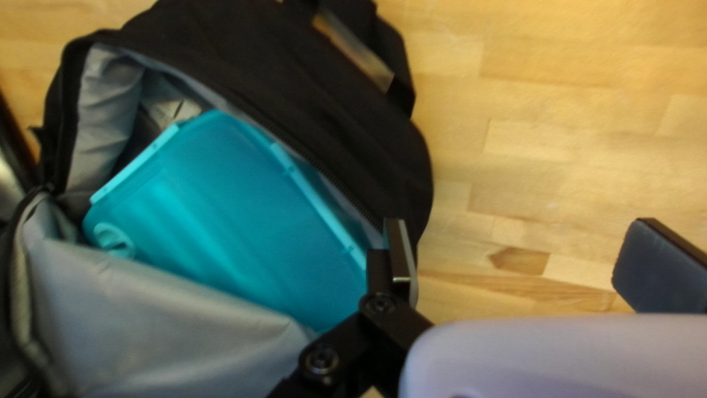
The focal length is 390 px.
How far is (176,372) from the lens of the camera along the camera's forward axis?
0.981 ft

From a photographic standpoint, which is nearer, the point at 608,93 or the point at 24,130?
the point at 608,93

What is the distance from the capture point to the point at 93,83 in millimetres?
261

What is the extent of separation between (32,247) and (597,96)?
0.414 metres

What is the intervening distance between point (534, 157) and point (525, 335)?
24.3cm

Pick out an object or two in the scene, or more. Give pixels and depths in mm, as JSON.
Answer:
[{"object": "table", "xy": [545, 163], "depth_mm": 288}]

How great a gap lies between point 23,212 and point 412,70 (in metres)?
0.316

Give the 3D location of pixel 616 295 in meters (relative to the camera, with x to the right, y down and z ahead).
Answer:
(0.226, 0.076, 0.328)

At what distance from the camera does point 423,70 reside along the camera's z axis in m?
0.278

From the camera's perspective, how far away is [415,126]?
0.969 feet

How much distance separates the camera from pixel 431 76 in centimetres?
27.9

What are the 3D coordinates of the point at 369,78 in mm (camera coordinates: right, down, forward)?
(14, -95, 287)

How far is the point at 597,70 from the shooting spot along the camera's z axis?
250mm

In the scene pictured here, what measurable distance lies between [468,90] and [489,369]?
24.3cm

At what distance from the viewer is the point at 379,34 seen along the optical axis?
271mm

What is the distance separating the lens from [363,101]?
0.278 metres

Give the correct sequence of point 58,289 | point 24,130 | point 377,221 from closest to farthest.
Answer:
1. point 377,221
2. point 58,289
3. point 24,130

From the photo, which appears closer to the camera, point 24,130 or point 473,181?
point 473,181
